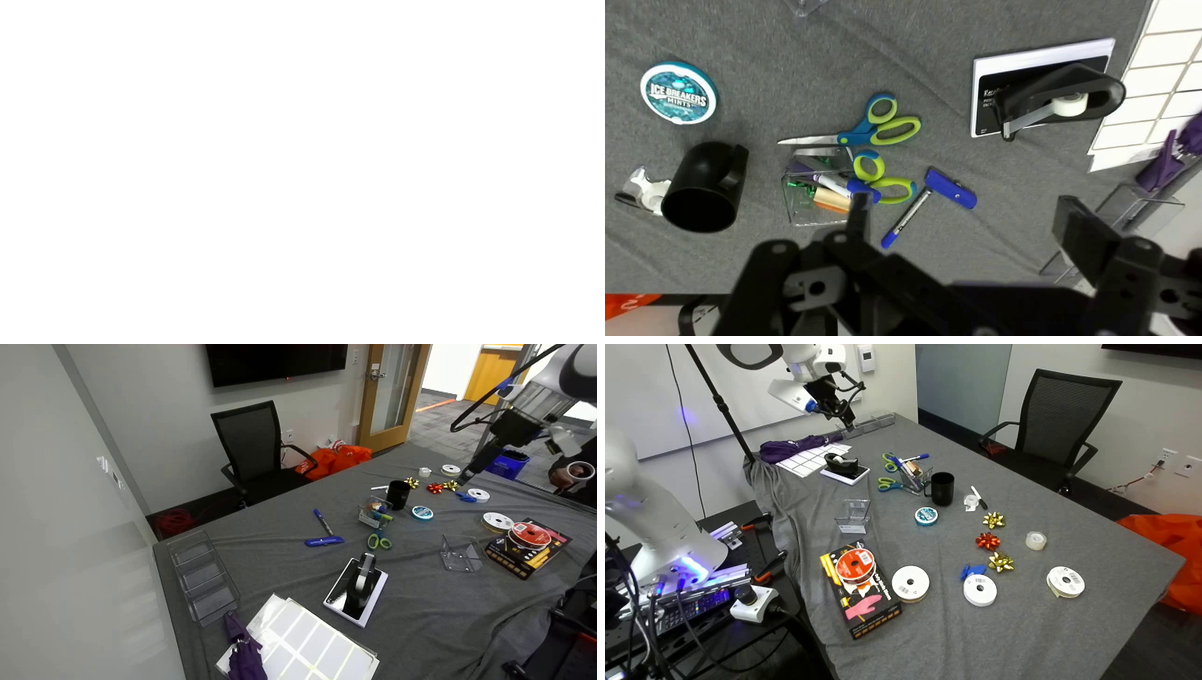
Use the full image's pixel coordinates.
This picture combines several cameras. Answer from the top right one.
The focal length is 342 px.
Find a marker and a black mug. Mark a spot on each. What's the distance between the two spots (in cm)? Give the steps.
Marker: pixel (910, 215), depth: about 62.8 cm
Black mug: pixel (704, 165), depth: about 43.4 cm
Offset in the image plane: about 28.1 cm
Depth offset = 62.8 - 43.4 = 19.4 cm
Distance = sqrt(offset in the image plane^2 + depth offset^2) = sqrt(28.1^2 + 19.4^2) = 34.1 cm
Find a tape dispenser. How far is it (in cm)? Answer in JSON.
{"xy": [1071, 75], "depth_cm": 44.4}
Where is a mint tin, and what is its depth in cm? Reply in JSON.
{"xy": [678, 93], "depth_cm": 41.6}
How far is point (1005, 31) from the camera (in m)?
0.44
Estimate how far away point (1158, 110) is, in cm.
55.6
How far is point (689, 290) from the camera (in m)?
0.69
